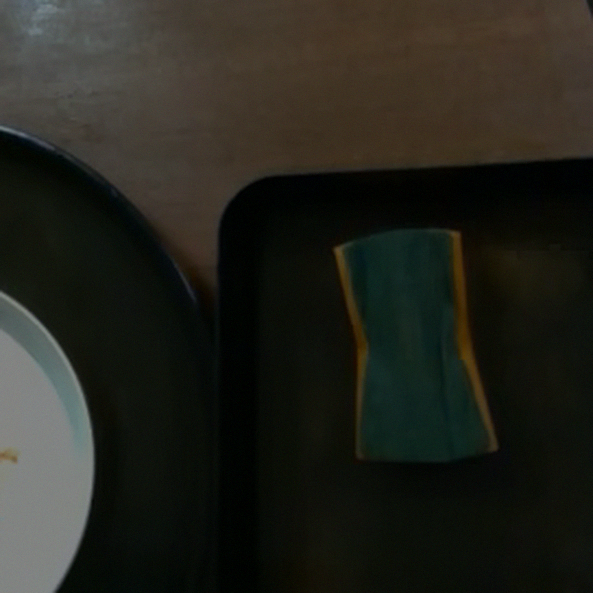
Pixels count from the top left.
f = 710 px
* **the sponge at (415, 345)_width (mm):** 45
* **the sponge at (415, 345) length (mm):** 91
